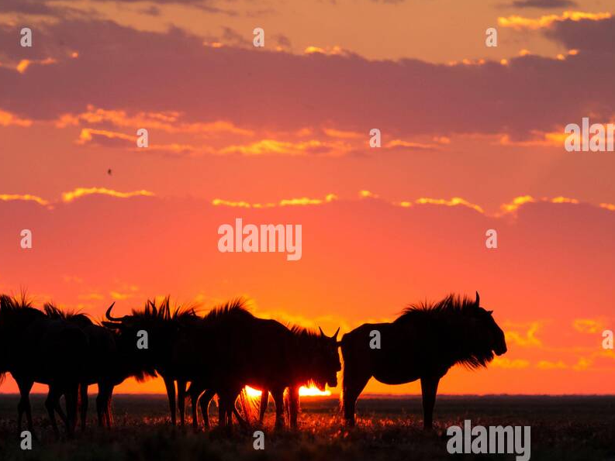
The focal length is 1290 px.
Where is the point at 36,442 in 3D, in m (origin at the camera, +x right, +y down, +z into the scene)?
(-5.34, 4.19, 25.14)

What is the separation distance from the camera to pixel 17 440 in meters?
26.1

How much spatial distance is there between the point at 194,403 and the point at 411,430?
5.00m

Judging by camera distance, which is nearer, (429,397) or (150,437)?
(150,437)

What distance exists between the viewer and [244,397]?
32.8m

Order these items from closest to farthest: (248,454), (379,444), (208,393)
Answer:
(248,454) < (379,444) < (208,393)

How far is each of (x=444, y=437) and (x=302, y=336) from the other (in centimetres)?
525

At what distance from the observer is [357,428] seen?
1164 inches

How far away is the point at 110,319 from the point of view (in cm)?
3293

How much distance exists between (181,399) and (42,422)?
487cm

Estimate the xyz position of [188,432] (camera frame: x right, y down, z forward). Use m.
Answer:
(-2.50, 4.27, 27.01)

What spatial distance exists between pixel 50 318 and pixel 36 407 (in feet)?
127

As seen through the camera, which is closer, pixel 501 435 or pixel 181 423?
pixel 501 435

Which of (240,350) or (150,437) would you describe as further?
(240,350)

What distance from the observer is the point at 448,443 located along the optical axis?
23754 mm

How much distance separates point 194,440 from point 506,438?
7.17 meters

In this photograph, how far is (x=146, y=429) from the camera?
28792 millimetres

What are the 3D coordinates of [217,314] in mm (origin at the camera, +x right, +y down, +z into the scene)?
(-2025, 1904, 28927)

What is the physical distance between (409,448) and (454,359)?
7.79 meters

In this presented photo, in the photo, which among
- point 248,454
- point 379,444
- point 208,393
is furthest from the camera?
point 208,393

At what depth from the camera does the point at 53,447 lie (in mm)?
22633

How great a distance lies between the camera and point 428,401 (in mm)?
29815

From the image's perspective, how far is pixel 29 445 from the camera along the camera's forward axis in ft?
77.1
